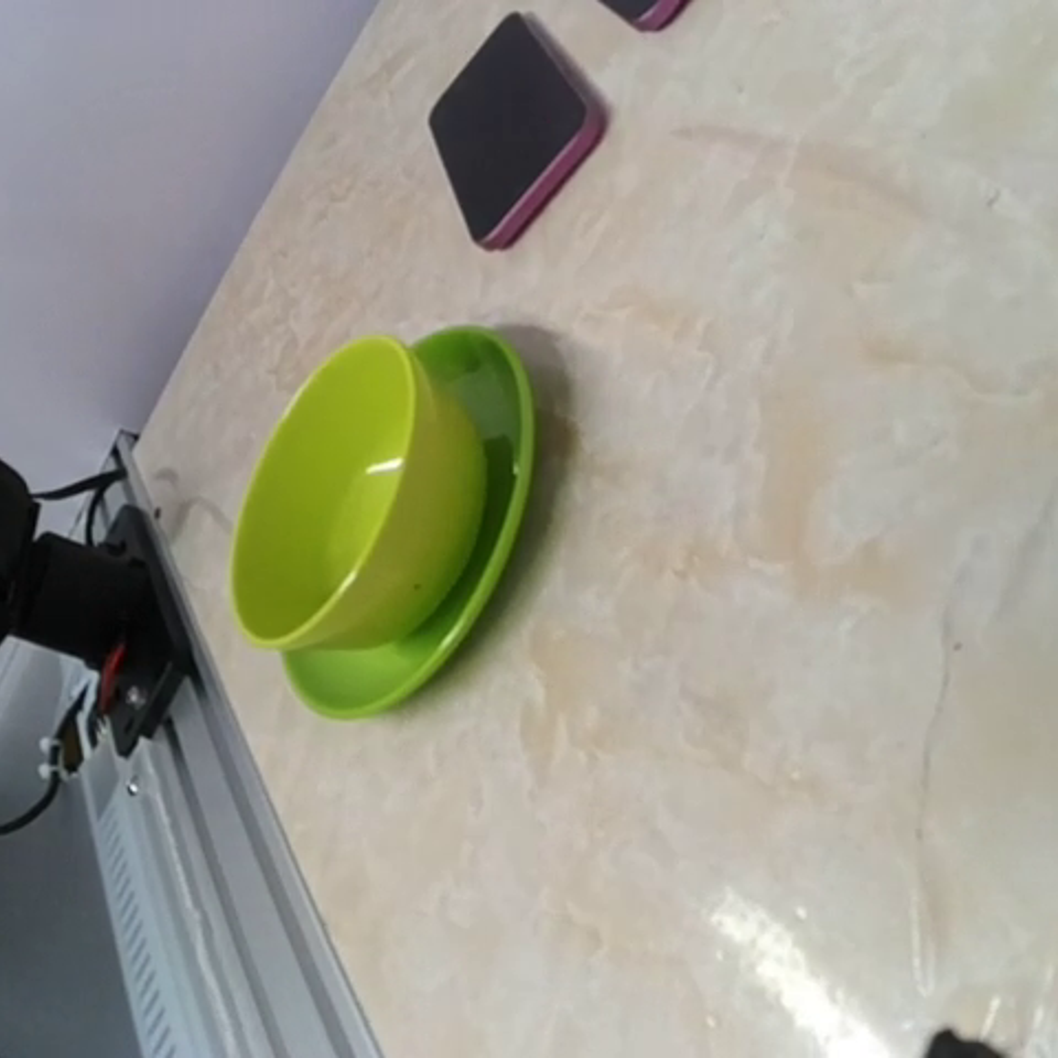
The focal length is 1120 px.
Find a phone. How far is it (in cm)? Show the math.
Location: (514, 122)
Edges: (455, 195), (564, 64)
Apparent size = √((564 - 455)² + (195 - 64)²) = 170 px
Physical size ≈ 7.2 cm
Distance = focal length · physical size / apparent size = 1120 · 7.2 / 170 = 47.4 cm
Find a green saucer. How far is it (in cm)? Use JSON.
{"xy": [347, 684], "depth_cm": 39.7}
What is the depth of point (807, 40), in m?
0.34
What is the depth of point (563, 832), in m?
0.30
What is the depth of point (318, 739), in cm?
42.6
